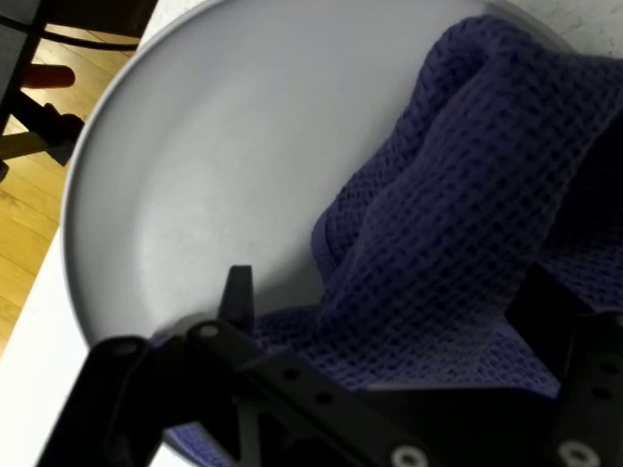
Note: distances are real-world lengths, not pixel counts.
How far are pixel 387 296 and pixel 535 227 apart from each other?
4.1 centimetres

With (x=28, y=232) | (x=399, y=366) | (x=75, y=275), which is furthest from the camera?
(x=28, y=232)

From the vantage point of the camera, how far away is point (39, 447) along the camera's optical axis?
286 mm

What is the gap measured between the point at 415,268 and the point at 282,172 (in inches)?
4.15

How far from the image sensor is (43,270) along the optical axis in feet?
0.809

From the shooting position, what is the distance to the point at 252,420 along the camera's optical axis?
0.094 metres

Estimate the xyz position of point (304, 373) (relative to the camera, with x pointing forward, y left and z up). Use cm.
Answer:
(9.0, 0.1, -2.6)

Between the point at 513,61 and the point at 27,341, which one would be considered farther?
the point at 27,341

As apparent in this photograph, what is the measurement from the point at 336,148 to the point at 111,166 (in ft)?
0.339

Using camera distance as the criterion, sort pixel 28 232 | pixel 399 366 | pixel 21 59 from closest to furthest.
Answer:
pixel 399 366
pixel 21 59
pixel 28 232

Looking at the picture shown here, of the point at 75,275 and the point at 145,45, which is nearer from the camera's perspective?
the point at 145,45

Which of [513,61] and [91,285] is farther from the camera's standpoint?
[91,285]

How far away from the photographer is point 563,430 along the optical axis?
7.5 centimetres

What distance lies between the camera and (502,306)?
0.435 feet

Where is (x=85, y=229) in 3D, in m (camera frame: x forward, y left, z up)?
(0.223, 0.109, 0.002)

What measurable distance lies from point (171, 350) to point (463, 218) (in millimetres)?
78

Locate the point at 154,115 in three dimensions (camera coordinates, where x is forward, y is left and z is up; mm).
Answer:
(207, 70, 52)

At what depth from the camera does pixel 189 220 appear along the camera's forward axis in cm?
22.6

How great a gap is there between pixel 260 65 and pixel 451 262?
4.87 inches

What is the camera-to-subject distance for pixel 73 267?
0.228m

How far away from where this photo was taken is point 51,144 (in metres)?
0.361

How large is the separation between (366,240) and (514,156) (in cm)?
4.5

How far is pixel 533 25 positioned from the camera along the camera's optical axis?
0.607 ft
